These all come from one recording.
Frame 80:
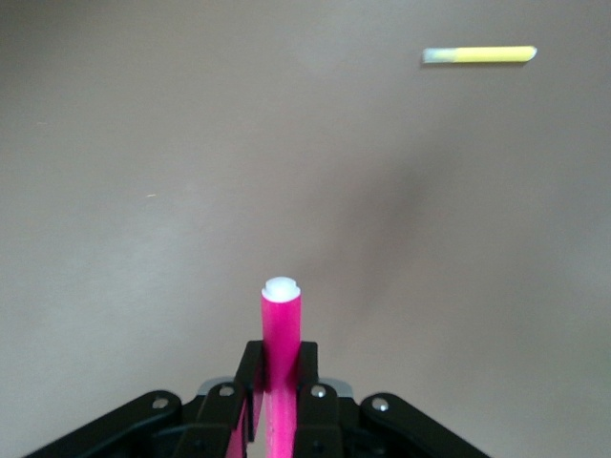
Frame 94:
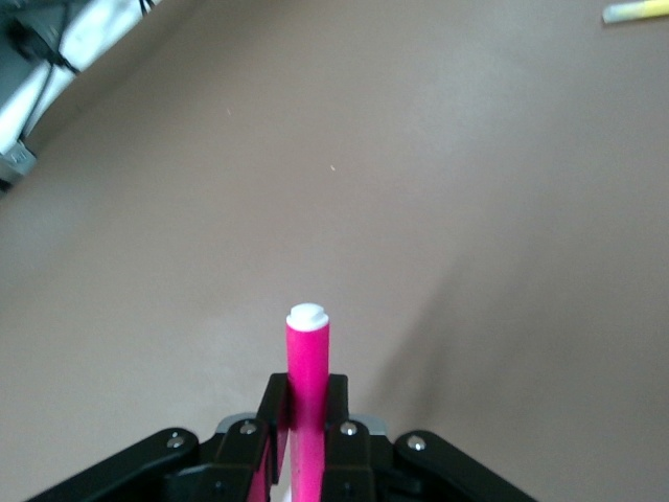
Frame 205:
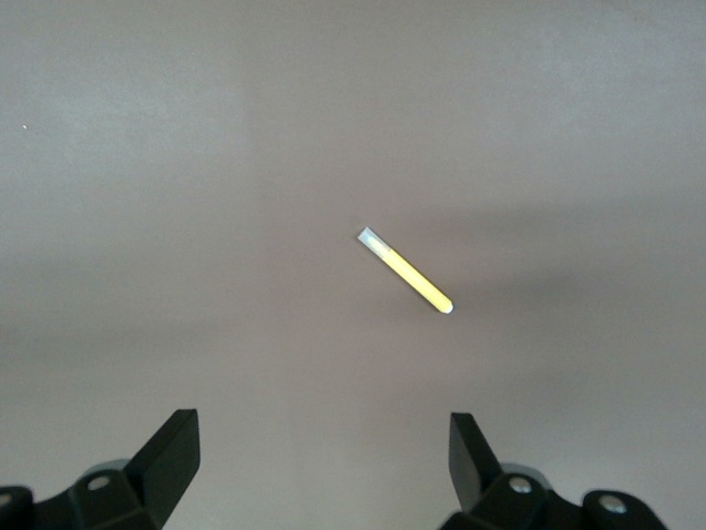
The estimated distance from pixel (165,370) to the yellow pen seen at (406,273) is 29.6 cm.
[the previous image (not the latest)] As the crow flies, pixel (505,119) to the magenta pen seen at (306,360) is 37.4 cm.
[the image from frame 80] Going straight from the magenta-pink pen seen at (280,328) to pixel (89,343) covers 36.5 cm.
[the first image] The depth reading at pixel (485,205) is 44.6 cm.
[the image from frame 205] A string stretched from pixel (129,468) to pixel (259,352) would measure 37.9 cm.
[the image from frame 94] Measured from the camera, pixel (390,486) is 10.7 cm away.
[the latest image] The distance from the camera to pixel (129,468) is 11.5 cm.
